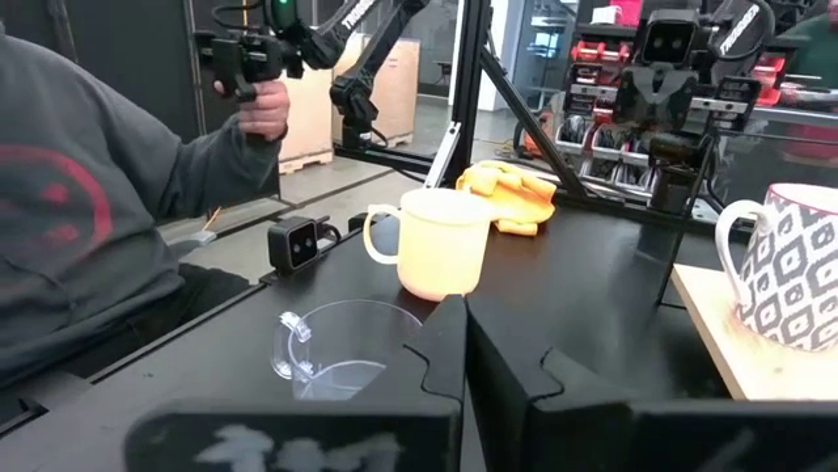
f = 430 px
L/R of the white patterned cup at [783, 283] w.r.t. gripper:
right
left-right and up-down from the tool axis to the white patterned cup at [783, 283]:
24.7 centimetres to the right, then 7.9 centimetres down
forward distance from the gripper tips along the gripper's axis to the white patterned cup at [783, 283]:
17.3 centimetres
